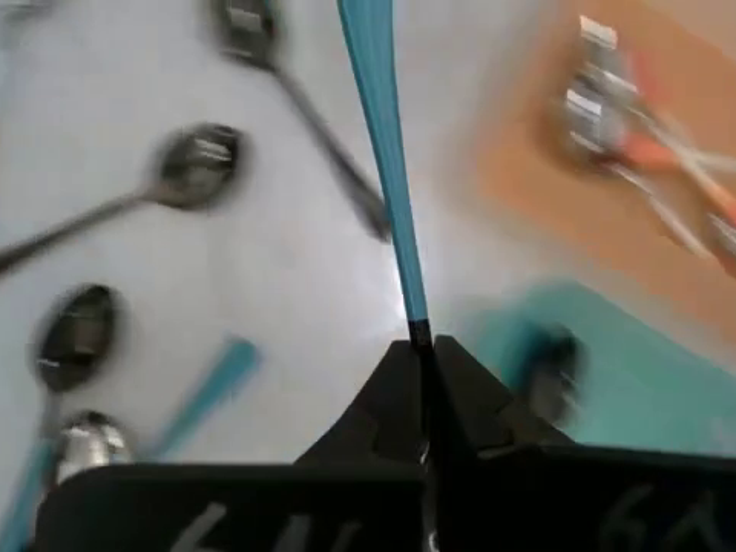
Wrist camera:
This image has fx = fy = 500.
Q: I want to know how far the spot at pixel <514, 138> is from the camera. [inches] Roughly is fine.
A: 12 in
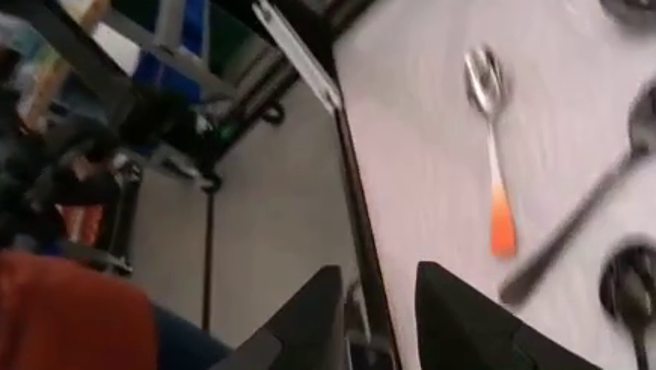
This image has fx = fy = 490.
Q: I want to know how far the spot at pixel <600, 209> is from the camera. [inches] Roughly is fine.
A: 12 in
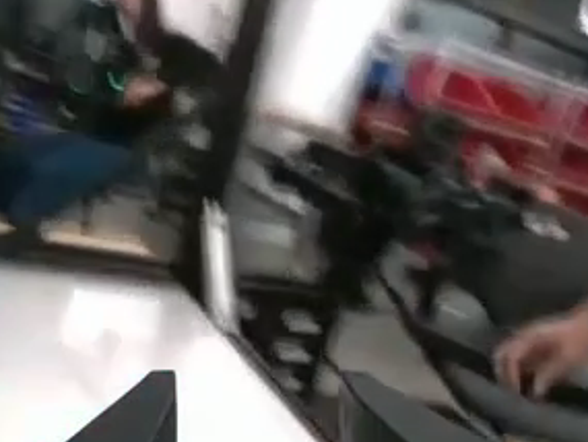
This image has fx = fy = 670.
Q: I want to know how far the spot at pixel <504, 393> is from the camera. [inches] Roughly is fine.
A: 53 in
